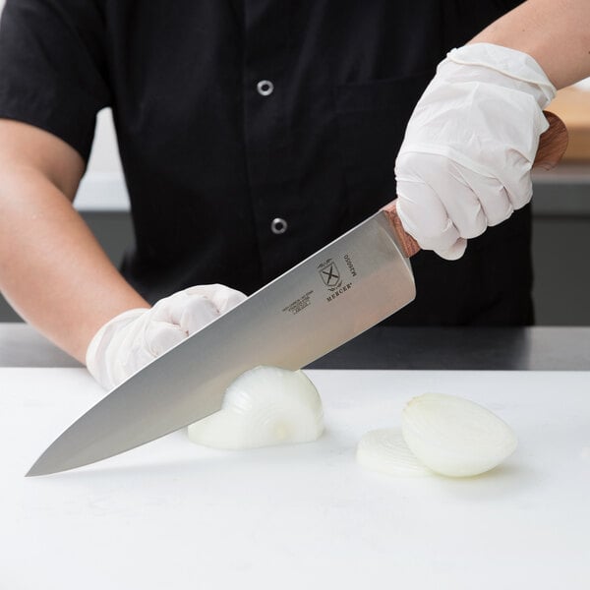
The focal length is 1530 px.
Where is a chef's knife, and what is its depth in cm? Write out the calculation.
Pixel: (263, 333)
Endpoints: (30, 471), (565, 145)
Apparent size = sqrt((565 - 30)^2 + (471 - 145)^2) = 626 px
Real size ≈ 43.5 cm
Distance from the camera = focal length * real size / apparent size = 1530 * 43.5 / 626 = 106.3 cm
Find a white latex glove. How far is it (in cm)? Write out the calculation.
Pixel: (470, 146)
Endpoints: (429, 248), (511, 49)
Apparent size = sqrt((511 - 429)^2 + (248 - 49)^2) = 215 px
Real size ≈ 14.8 cm
Distance from the camera = focal length * real size / apparent size = 1530 * 14.8 / 215 = 105.3 cm
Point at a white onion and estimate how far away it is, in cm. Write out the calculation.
Pixel: (264, 412)
Endpoints: (189, 433), (319, 396)
Apparent size = sqrt((319 - 189)^2 + (433 - 396)^2) = 135 px
Real size ≈ 9.3 cm
Distance from the camera = focal length * real size / apparent size = 1530 * 9.3 / 135 = 105.4 cm
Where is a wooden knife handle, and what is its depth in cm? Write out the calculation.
Pixel: (542, 160)
Endpoints: (396, 233), (565, 133)
Apparent size = sqrt((565 - 396)^2 + (233 - 133)^2) = 196 px
Real size ≈ 14.0 cm
Distance from the camera = focal length * real size / apparent size = 1530 * 14.0 / 196 = 109.3 cm
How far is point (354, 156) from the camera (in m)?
1.33
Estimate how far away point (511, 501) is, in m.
0.98
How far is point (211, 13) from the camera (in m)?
1.32
